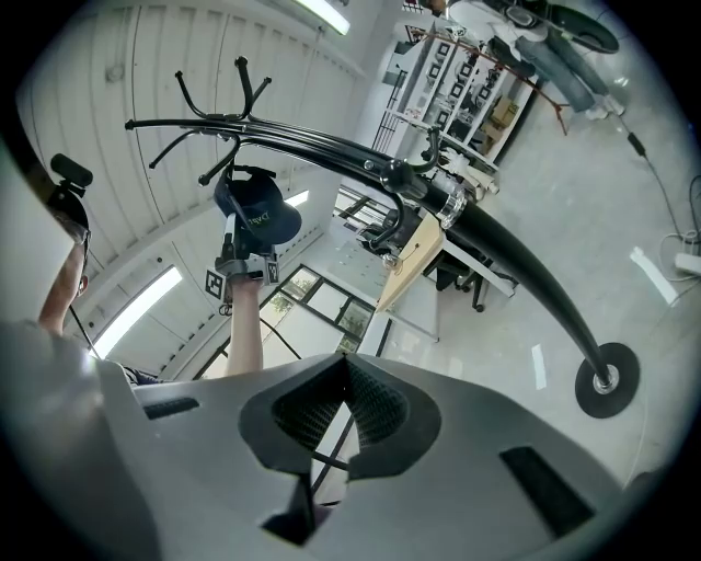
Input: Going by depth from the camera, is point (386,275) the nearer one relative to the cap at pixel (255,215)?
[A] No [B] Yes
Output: A
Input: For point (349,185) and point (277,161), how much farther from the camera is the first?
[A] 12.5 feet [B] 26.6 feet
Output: A
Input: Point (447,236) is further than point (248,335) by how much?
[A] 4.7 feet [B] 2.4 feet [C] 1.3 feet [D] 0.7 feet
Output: B
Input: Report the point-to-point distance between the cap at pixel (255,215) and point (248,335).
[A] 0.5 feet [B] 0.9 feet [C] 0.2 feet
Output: B
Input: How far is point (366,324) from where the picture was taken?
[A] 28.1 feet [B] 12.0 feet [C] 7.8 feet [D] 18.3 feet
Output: B
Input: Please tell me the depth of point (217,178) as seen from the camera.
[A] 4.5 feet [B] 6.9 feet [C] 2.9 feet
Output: A
